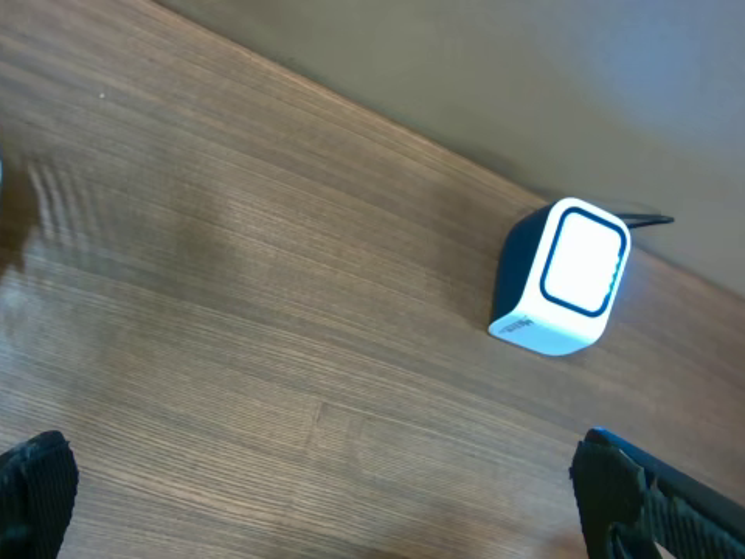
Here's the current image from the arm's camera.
From where this photo was taken, how far away is the white barcode scanner? Measure in centimetres. Reply in plain English.
That's 42.5 cm.

distance left right from fingers to the white barcode scanner? Measure in centimetres. Reply in plain English.
19.9 cm right or so.

